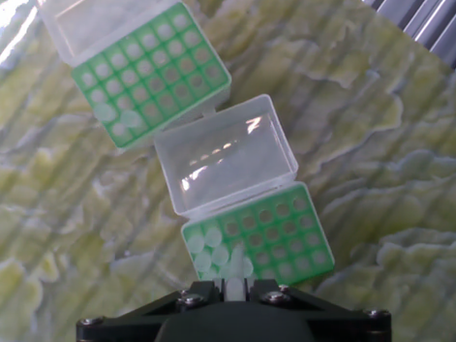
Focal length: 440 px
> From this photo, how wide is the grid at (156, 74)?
8.5 centimetres
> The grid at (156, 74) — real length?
12.2 centimetres
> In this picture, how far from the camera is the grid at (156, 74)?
39.8 centimetres
